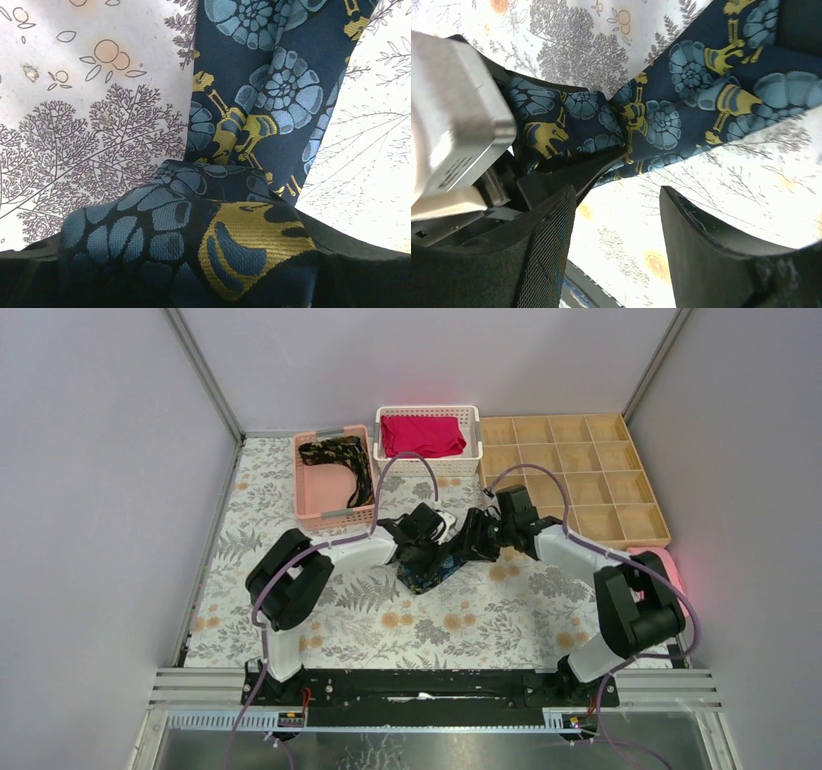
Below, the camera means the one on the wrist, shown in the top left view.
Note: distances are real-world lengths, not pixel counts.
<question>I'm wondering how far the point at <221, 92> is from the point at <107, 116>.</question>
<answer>5.7 centimetres</answer>
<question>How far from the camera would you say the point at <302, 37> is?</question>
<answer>11.4 centimetres</answer>
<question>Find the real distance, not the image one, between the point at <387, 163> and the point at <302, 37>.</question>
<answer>9.1 centimetres</answer>
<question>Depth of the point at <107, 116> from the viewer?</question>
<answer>13.7 centimetres</answer>
